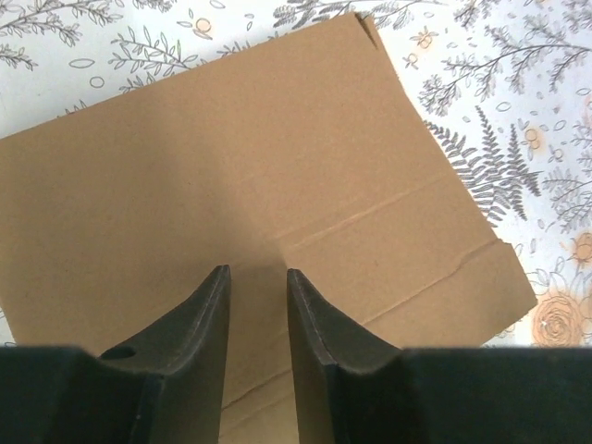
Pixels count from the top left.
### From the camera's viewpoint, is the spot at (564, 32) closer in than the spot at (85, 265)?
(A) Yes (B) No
(B)

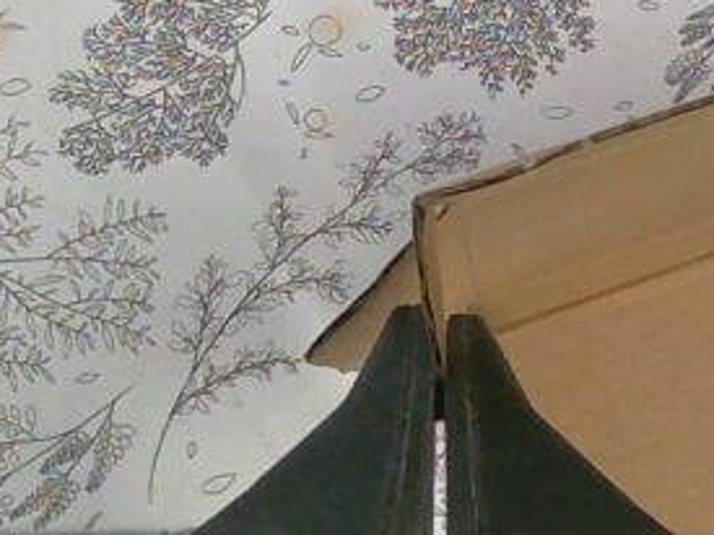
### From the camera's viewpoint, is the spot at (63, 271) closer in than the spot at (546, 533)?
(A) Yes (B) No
(B)

